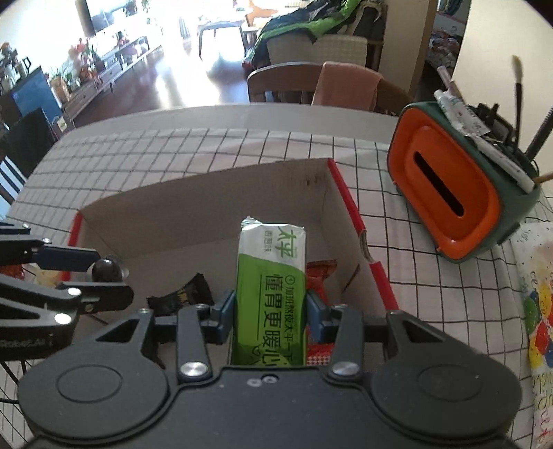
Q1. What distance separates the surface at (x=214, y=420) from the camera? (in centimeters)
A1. ~4.0 cm.

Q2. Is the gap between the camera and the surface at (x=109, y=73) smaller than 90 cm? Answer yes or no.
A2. No.

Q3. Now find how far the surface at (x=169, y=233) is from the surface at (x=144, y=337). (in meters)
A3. ~0.235 m.

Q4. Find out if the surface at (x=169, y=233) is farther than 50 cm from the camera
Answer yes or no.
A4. No.

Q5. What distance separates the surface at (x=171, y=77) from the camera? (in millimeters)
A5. ~2442 mm.

